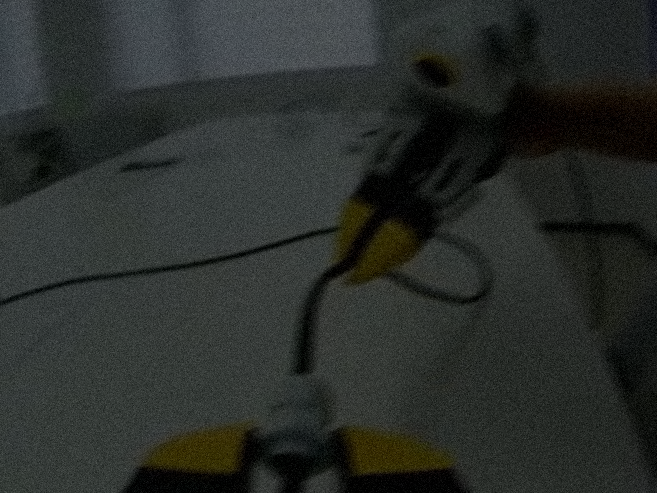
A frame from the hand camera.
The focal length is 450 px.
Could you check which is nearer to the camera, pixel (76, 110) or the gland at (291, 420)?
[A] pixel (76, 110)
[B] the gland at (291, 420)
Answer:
B
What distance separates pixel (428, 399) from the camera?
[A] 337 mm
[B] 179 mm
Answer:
A
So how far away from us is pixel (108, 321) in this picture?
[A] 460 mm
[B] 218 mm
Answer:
A
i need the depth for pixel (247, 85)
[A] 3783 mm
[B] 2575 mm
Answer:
B
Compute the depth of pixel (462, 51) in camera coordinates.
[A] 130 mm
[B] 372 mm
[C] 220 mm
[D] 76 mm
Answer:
C
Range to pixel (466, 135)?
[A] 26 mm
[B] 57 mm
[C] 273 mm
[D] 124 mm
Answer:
C
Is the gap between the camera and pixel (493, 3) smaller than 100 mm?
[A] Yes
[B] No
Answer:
B
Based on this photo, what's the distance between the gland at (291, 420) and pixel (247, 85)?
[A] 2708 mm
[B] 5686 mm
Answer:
A
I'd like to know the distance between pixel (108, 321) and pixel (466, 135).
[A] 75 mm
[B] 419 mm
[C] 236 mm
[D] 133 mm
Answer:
B
